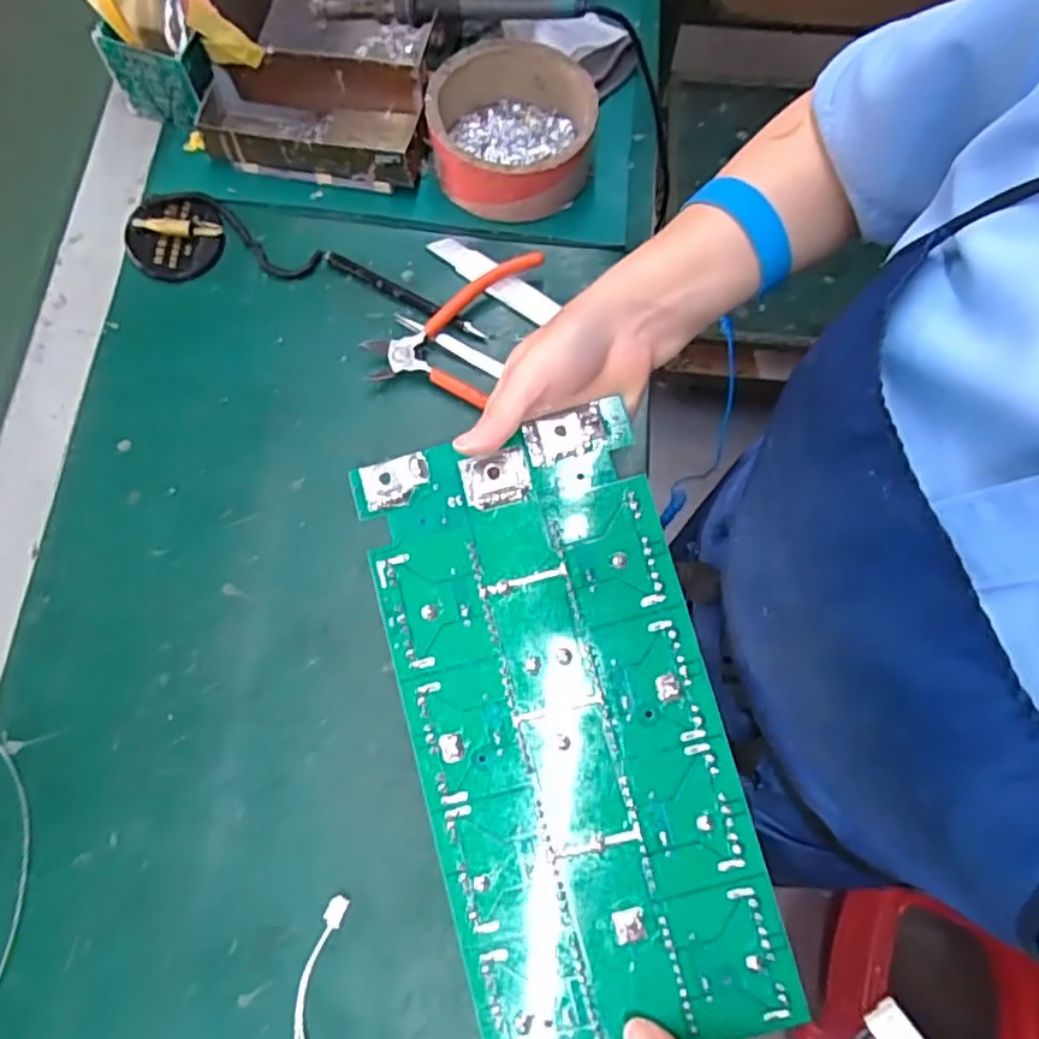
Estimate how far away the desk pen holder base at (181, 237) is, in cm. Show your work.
Endpoints: (124, 237), (225, 237)
Real size ≈ 7.5 cm
Apparent size = 225 - 124 = 101 px
Focal length ≈ 710 px
Distance from the camera = focal length × real size / apparent size = 710 × 7.5 / 101 = 52.7 cm
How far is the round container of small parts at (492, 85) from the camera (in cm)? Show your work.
Endpoints: (508, 40), (508, 222)
Real size ≈ 13.8 cm
Apparent size = 222 - 40 = 182 px
Distance from the camera = focal length × real size / apparent size = 710 × 13.8 / 182 = 53.8 cm
